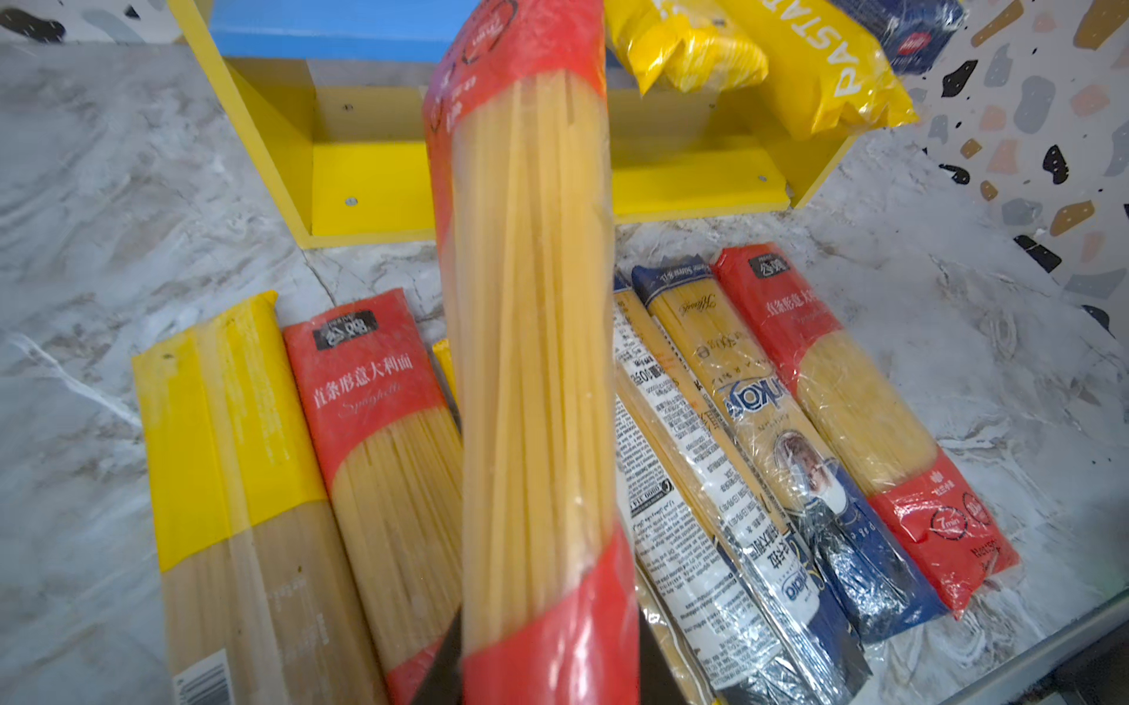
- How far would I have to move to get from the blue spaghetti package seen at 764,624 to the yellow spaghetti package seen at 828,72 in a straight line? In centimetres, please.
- 28.1 centimeters
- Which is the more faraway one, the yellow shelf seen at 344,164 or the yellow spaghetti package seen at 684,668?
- The yellow shelf
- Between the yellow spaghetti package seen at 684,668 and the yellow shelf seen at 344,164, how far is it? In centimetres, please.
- 44.0 centimeters
